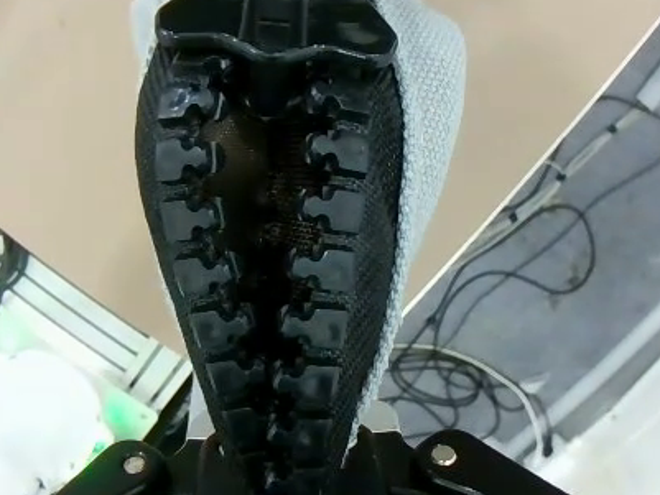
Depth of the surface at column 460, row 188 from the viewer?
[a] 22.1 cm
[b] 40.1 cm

[b] 40.1 cm

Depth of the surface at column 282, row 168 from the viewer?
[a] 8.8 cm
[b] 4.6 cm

[a] 8.8 cm

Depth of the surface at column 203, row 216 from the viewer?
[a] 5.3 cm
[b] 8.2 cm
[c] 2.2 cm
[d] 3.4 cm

[b] 8.2 cm

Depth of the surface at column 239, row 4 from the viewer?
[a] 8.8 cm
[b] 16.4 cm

[a] 8.8 cm

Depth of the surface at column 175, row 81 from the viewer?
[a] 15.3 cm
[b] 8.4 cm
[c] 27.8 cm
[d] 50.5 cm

[b] 8.4 cm

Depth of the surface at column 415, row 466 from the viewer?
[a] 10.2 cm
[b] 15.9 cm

[a] 10.2 cm

